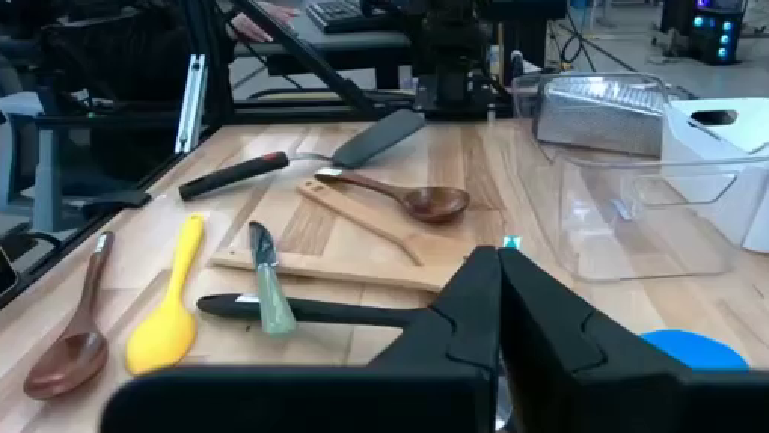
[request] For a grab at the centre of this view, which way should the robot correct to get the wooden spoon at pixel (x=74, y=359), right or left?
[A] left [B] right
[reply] [A] left
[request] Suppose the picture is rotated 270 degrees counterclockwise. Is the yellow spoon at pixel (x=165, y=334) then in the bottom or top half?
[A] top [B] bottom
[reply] [A] top
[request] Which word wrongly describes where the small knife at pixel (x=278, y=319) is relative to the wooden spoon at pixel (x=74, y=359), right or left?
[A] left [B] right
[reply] [A] left
